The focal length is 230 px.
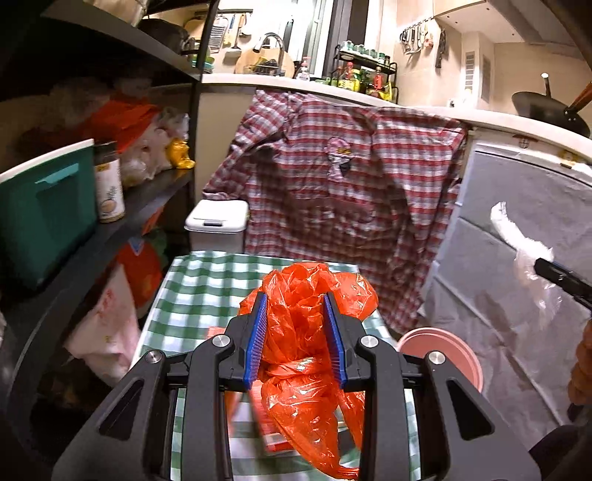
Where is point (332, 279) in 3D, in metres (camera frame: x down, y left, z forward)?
(0.025, -0.023, 0.143)

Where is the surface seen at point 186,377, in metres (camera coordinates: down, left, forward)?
(0.048, 0.039, 0.063)

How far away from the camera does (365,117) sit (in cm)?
64.3

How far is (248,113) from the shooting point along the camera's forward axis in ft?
2.35

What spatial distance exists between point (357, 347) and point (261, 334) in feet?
0.15

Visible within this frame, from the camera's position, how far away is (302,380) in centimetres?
11.6

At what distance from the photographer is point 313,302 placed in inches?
5.30

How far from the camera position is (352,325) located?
0.09 m

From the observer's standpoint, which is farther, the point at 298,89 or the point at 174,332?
the point at 298,89

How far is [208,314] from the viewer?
39.8 centimetres

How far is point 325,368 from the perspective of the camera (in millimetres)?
120

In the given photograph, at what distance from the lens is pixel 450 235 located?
554mm

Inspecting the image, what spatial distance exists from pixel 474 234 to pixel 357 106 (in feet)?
1.75

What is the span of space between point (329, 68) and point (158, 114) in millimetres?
1126

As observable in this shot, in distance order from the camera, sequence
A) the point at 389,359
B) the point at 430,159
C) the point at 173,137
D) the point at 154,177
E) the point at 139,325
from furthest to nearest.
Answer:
the point at 173,137 → the point at 154,177 → the point at 430,159 → the point at 139,325 → the point at 389,359

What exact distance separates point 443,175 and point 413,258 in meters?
0.28

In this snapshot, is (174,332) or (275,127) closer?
(174,332)

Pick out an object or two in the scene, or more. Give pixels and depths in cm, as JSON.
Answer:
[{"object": "green checked table", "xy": [200, 292], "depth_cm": 44.3}, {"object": "crumpled orange bag", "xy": [307, 344], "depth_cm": 12.6}]
